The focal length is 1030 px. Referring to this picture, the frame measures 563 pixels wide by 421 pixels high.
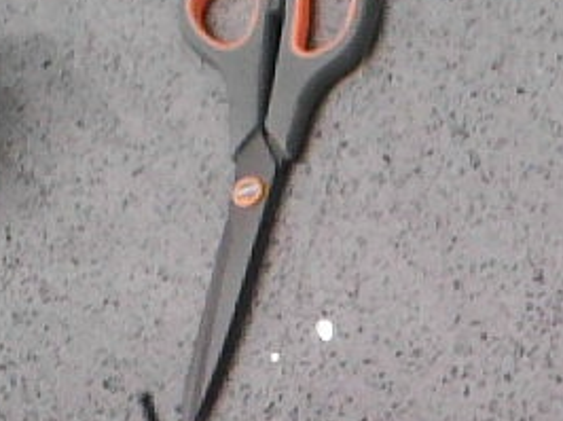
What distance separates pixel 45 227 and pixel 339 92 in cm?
11.7

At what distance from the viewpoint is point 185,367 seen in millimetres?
334

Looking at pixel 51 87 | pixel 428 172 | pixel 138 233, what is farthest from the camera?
pixel 51 87

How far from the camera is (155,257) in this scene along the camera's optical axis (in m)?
0.359

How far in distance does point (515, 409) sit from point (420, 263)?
5.7 centimetres

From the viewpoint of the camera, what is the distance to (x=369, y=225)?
0.333 metres

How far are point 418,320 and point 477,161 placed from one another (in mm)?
57

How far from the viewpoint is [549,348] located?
0.949ft

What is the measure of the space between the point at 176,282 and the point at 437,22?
12.8 cm

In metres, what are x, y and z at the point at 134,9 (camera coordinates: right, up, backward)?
(-0.058, 0.080, -0.424)

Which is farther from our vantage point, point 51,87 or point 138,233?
point 51,87

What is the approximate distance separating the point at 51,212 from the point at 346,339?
0.130 metres

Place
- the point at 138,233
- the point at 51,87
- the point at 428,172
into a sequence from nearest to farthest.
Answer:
the point at 428,172 < the point at 138,233 < the point at 51,87

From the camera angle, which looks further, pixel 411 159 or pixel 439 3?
pixel 439 3

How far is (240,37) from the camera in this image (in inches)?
15.54

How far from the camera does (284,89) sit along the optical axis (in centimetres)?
36.0

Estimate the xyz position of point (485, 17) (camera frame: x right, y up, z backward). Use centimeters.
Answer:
(7.1, 6.7, -35.6)

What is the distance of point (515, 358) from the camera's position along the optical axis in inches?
11.49

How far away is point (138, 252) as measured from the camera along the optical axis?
0.363 metres

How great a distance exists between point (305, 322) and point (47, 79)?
16.4 cm

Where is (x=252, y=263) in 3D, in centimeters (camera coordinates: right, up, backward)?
(-0.9, -1.7, -33.7)

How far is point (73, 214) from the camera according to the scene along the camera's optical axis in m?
0.382
